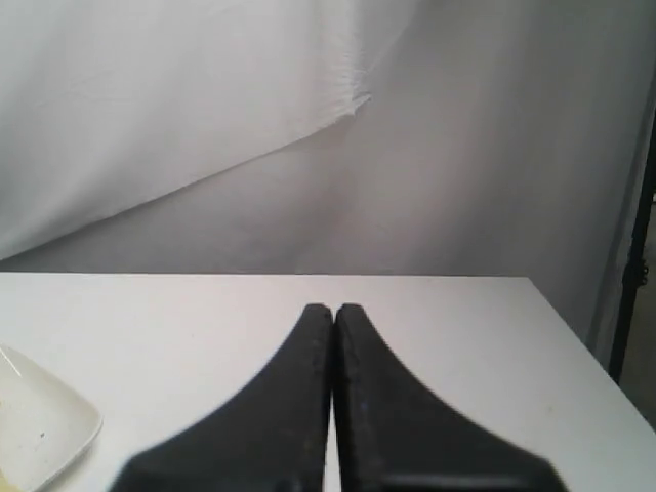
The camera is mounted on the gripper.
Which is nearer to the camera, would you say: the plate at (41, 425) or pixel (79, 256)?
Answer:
the plate at (41, 425)
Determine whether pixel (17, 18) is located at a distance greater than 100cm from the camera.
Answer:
no
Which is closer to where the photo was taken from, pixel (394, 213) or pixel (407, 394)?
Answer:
pixel (407, 394)
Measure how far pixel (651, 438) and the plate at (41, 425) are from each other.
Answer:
52.2cm
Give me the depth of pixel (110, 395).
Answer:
47.3cm
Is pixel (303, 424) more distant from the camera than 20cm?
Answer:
no
